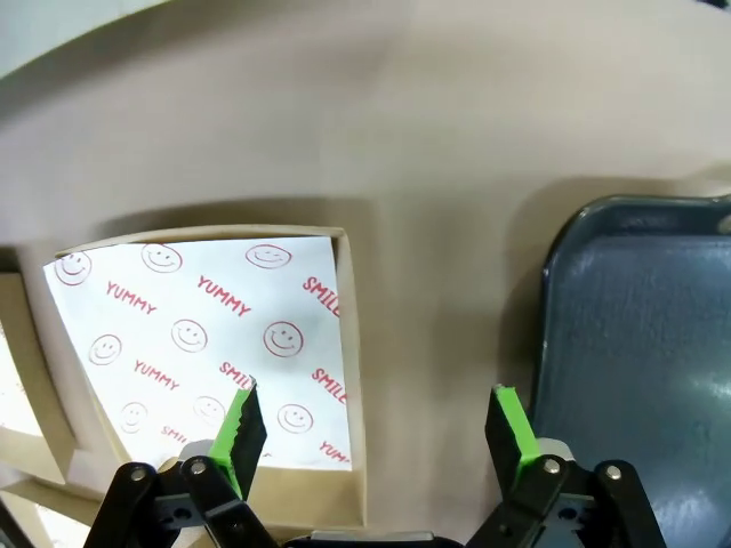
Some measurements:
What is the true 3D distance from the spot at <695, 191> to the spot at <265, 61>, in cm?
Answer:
19.7 cm
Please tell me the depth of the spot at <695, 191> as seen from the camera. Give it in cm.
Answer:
14.7 cm
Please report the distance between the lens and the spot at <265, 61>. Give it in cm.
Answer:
14.2 cm
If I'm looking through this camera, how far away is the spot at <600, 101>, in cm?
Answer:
14.0 cm
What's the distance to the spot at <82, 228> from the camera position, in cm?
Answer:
16.7 cm
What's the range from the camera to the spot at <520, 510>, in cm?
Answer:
7.3 cm
